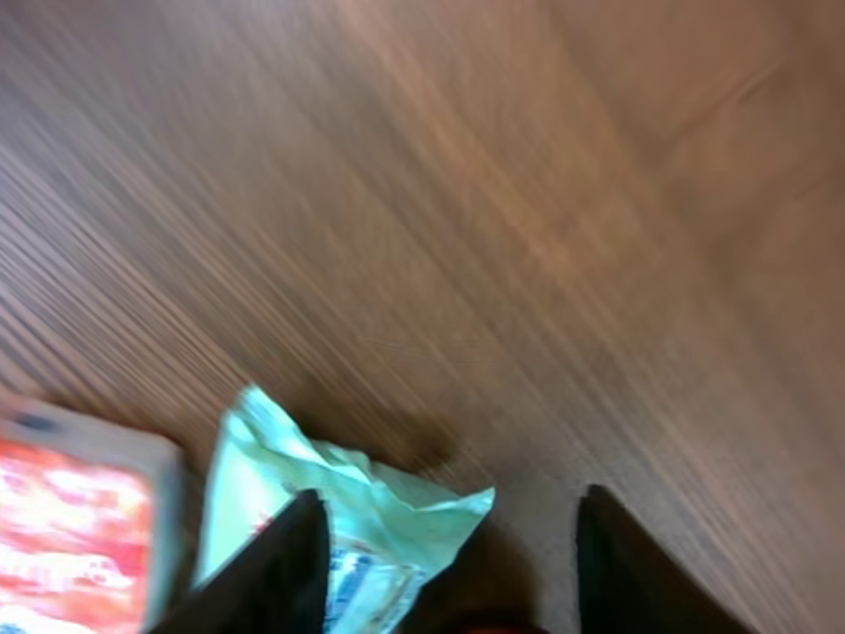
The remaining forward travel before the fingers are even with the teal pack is 48 millimetres.
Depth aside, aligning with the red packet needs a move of 108 millimetres to the left and 52 millimetres down.
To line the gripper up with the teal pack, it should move 14 millimetres to the left and 50 millimetres down.
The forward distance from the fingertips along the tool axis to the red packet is 41 millimetres.
